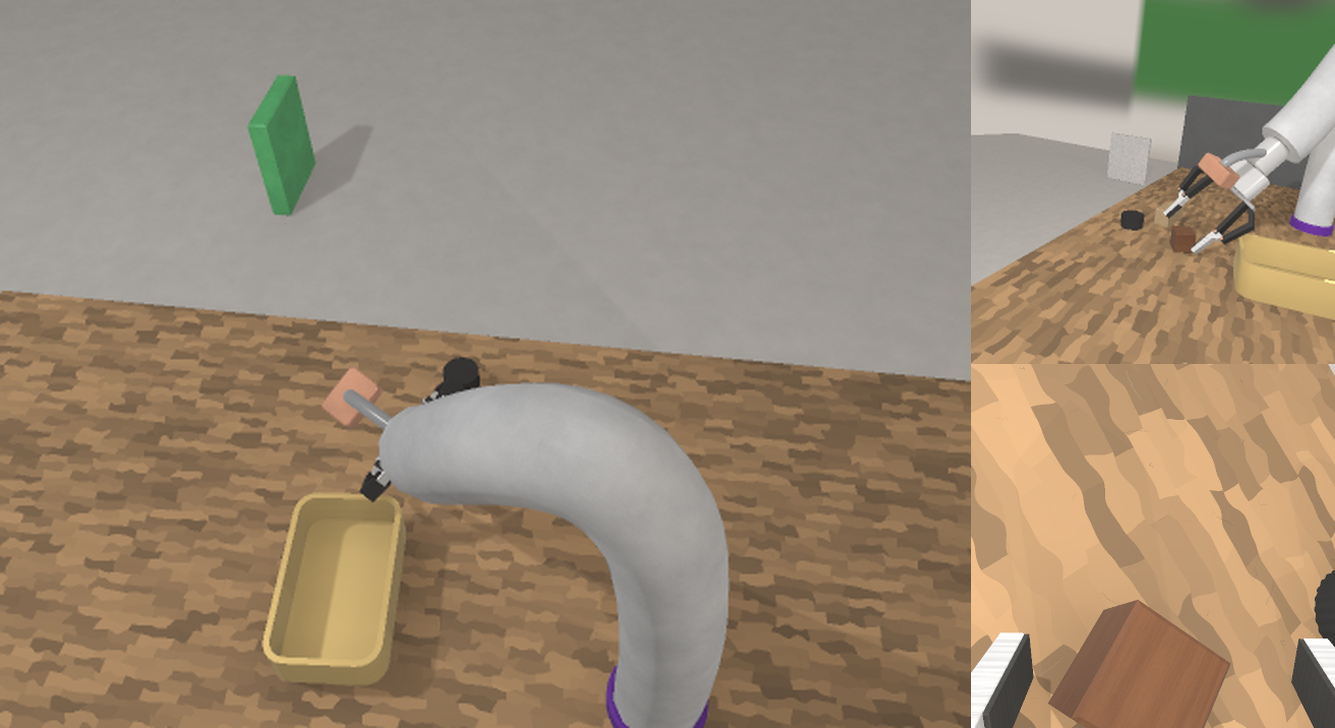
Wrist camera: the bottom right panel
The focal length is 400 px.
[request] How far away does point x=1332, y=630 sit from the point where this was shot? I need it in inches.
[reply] ~6.6 inches.
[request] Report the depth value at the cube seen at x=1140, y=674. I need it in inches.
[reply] ~4.1 inches.
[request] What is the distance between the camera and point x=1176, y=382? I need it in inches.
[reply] ~6.9 inches.
